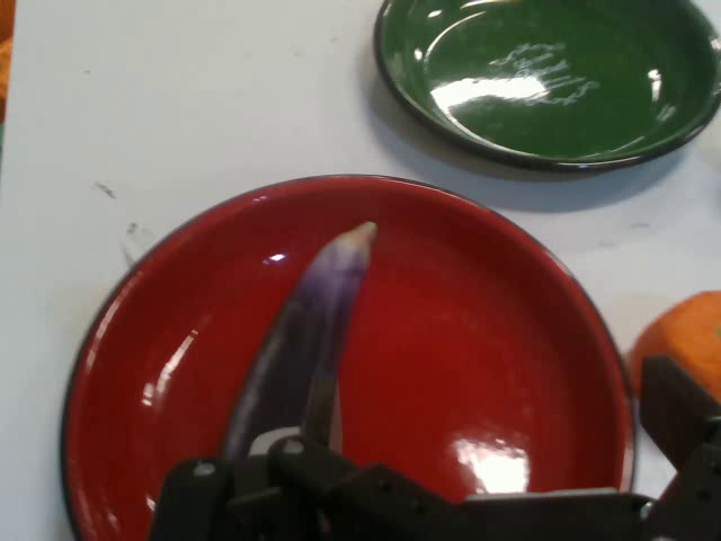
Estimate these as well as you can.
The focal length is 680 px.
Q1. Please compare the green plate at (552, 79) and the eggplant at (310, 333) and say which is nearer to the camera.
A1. The eggplant.

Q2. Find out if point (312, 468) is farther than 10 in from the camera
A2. no

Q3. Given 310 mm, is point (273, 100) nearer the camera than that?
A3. no

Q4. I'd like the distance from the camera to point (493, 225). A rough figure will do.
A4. Somewhere near 35 cm.

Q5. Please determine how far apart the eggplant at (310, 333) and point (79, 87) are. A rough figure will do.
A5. My estimate is 27 cm.

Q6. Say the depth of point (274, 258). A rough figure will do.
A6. I'd estimate 37 cm.

